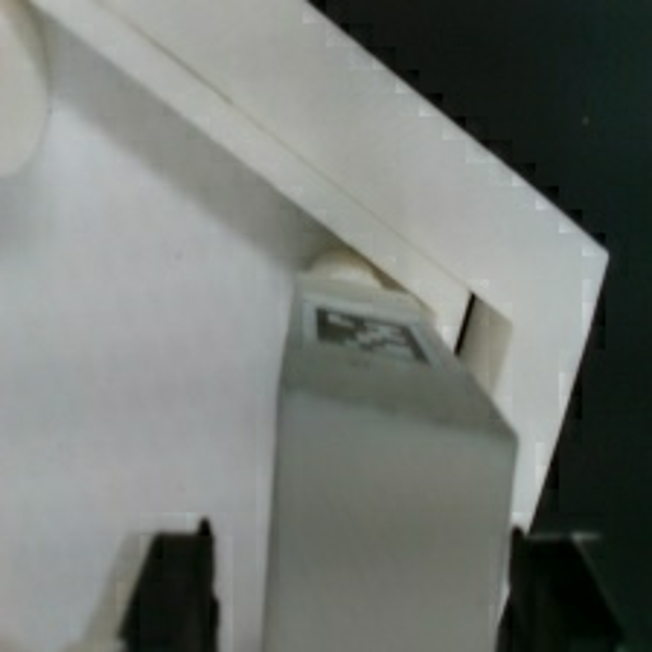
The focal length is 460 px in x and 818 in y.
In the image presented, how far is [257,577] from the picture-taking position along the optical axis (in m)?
0.160

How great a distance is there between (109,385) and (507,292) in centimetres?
12.3

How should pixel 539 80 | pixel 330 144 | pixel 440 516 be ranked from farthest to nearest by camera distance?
pixel 539 80 → pixel 330 144 → pixel 440 516

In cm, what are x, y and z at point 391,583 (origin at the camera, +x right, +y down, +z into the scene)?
(0.8, 2.1, 6.4)

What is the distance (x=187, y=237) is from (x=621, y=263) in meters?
0.140

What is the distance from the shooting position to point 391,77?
11.5 centimetres

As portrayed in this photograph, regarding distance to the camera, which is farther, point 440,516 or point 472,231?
point 472,231

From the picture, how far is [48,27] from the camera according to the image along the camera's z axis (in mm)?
136

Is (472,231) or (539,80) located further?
(539,80)

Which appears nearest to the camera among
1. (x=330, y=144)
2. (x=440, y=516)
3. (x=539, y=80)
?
(x=440, y=516)

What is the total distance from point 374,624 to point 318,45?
8.0cm

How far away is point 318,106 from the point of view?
0.116 metres

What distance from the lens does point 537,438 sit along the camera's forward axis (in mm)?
128

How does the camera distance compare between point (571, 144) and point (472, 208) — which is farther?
point (571, 144)

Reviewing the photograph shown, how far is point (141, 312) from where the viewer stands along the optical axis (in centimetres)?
14.8

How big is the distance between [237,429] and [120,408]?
0.124 ft

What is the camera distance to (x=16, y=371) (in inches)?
5.86

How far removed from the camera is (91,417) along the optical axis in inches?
5.96

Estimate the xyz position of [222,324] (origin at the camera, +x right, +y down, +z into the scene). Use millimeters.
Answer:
(-35, 1, 149)

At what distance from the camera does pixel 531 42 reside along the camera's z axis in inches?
5.62

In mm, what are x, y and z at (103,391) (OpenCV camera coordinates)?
(-74, 13, 150)

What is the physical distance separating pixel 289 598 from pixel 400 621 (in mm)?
16

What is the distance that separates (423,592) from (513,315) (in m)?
0.073
